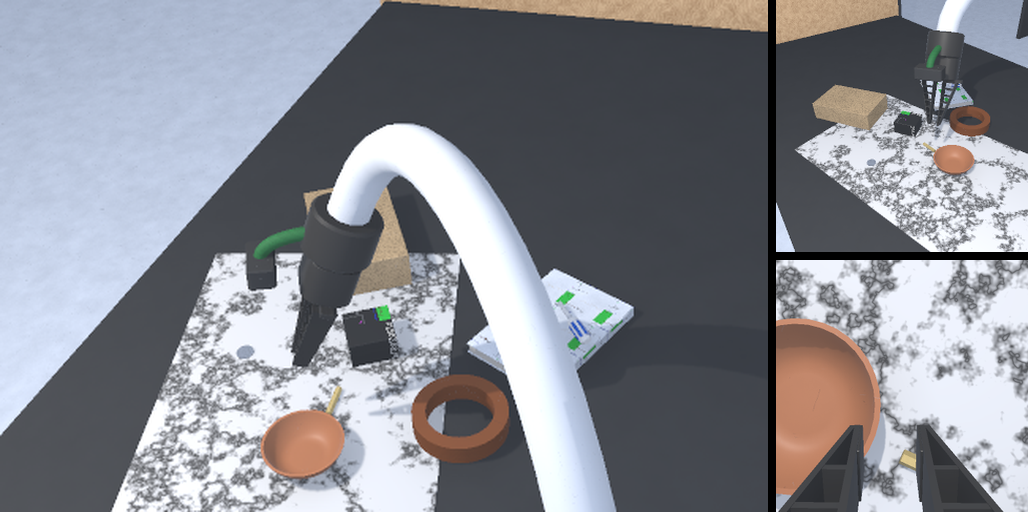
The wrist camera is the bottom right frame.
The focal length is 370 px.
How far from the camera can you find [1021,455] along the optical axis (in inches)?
8.57

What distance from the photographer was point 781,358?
8.33 inches

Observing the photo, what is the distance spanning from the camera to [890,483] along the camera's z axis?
218 mm

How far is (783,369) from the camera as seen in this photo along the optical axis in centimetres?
21.4

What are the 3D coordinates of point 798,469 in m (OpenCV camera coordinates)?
(-0.057, 0.046, 0.204)

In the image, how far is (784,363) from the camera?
8.39 inches

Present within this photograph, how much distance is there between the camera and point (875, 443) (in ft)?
0.715

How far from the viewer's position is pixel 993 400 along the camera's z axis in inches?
8.59

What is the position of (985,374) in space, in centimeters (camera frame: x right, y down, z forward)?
(4.9, -0.7, 21.8)

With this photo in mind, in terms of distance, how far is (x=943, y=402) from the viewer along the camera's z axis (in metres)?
0.218

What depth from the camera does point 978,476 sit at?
0.217 m
